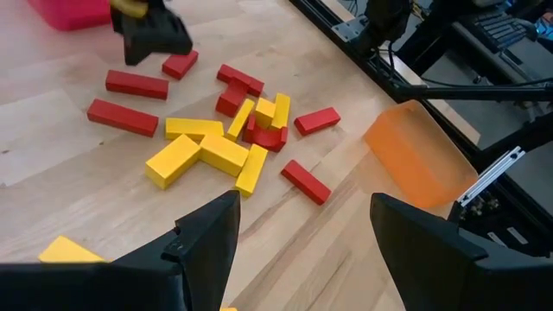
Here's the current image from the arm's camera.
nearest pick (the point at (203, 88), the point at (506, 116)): the point at (203, 88)
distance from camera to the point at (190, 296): 6.4 centimeters
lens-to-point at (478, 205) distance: 63.9 centimeters
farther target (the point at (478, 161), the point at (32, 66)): the point at (478, 161)
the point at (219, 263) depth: 8.2 centimeters
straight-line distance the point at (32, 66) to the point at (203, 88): 20.8 centimeters
